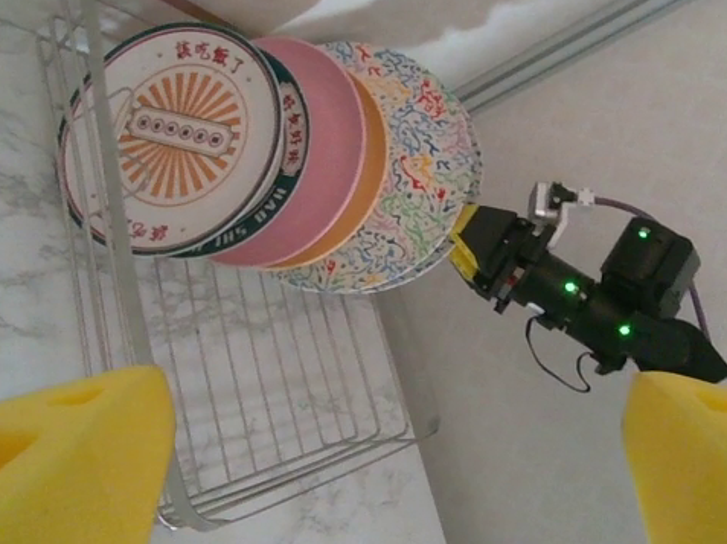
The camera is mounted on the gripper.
<question>How far apart are the jaw tips and the pink plate at [336, 157]?
[a] 38 centimeters
[b] 19 centimeters</question>
<answer>[a]</answer>
<question>What's the distance from the claw tips to the orange plate at [366, 195]?
[a] 40 centimeters
[b] 82 centimeters</question>
<answer>[a]</answer>
